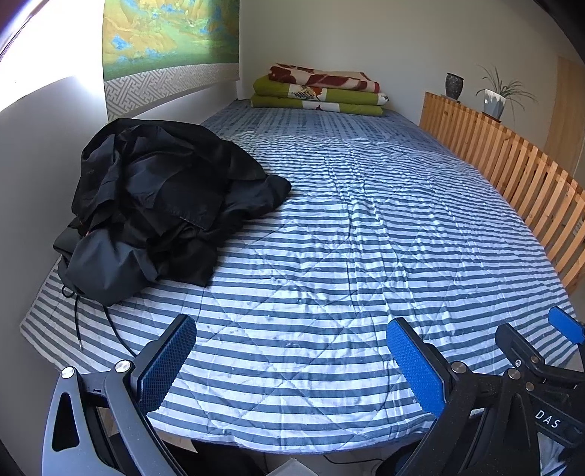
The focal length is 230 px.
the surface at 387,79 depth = 57.9 inches
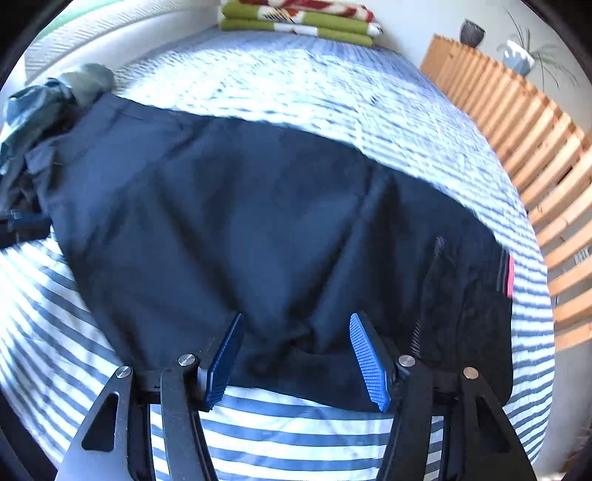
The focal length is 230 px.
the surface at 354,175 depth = 8.6 inches
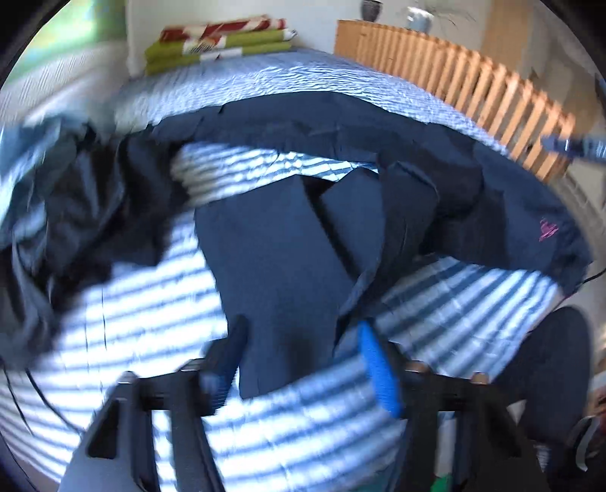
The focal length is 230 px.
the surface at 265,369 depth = 5.7 inches
